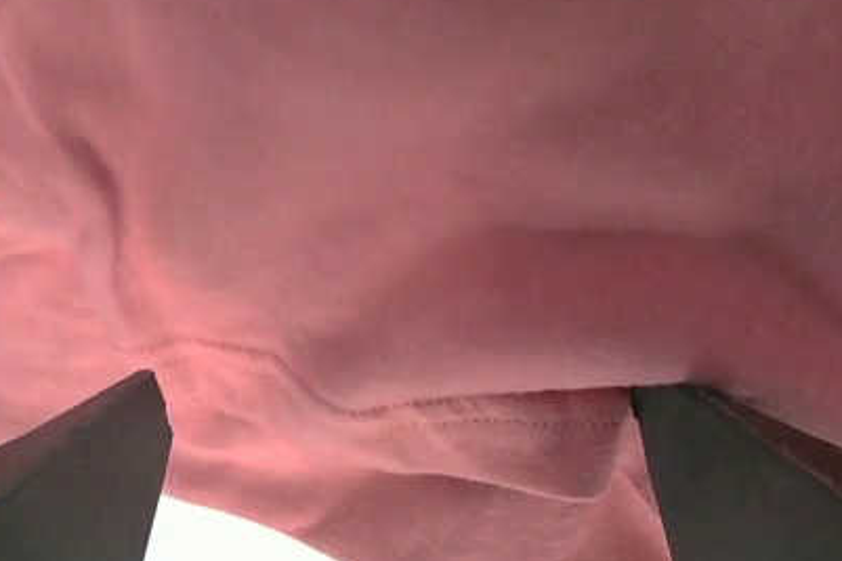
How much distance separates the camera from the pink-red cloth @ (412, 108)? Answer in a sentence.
It's about 143 mm away.
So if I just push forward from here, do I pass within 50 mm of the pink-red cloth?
yes
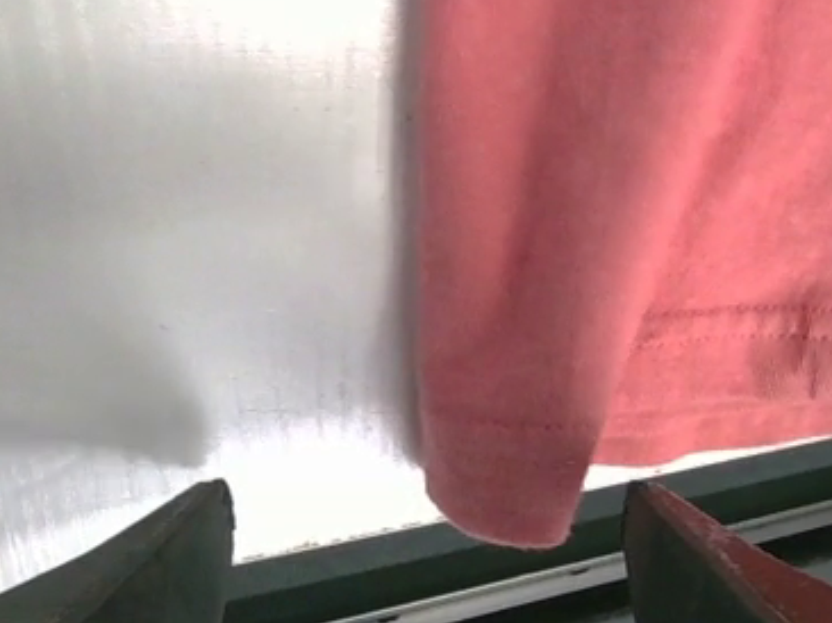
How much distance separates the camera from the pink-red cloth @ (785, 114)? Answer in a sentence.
It's about 163 mm away.
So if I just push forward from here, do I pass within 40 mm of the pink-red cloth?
no
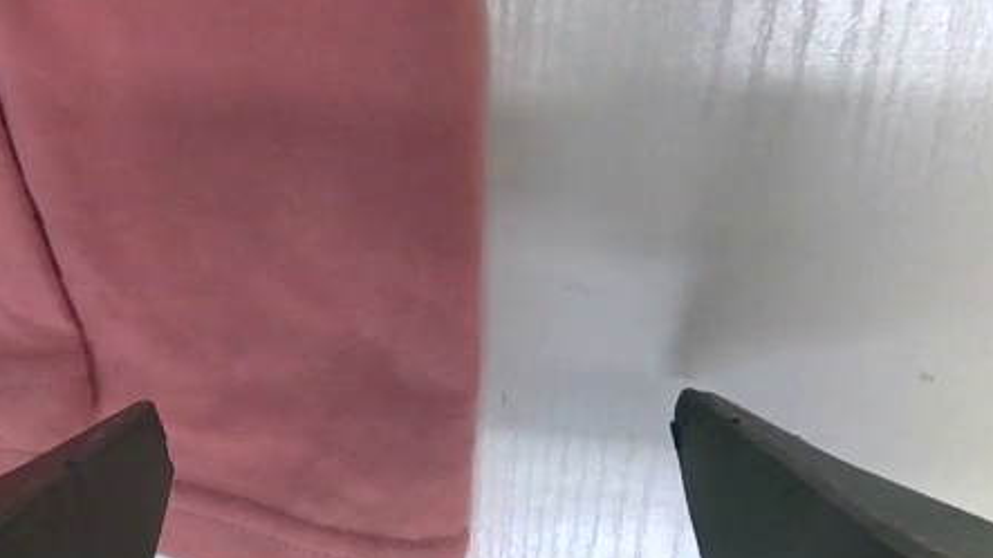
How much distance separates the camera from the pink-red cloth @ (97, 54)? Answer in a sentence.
It's about 162 mm away.
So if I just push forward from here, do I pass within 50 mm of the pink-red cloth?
no
